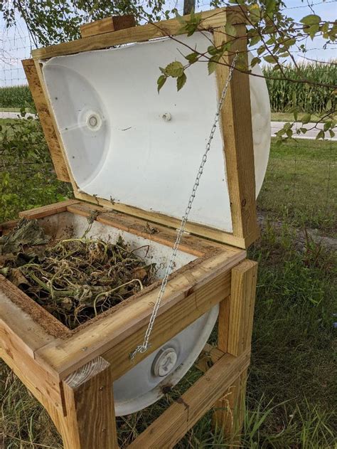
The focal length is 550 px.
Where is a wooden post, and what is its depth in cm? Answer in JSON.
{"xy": [236, 344], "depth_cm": 177.0}
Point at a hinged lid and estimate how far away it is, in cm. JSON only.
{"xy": [150, 131], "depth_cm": 194.8}
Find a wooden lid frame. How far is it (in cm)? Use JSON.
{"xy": [229, 117], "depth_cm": 152.4}
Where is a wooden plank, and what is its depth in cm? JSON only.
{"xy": [237, 138], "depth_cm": 155.0}
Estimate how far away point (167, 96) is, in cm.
179.2
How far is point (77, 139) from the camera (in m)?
2.159
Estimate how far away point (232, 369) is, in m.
1.774
